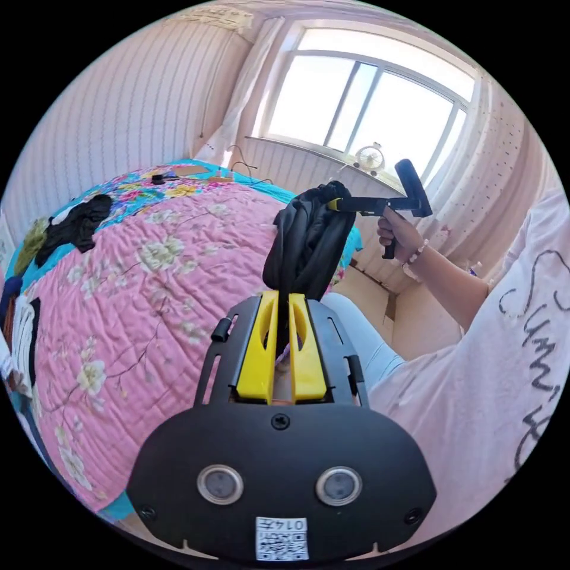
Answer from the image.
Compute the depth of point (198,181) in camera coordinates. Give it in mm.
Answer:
Depth: 952 millimeters.
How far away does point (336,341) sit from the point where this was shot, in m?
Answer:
Its depth is about 0.082 meters.
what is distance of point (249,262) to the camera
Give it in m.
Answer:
Around 0.533 meters.
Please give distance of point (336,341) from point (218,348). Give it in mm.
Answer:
approx 60 millimeters
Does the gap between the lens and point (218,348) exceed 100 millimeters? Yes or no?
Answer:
no
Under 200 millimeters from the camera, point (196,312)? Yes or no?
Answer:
no
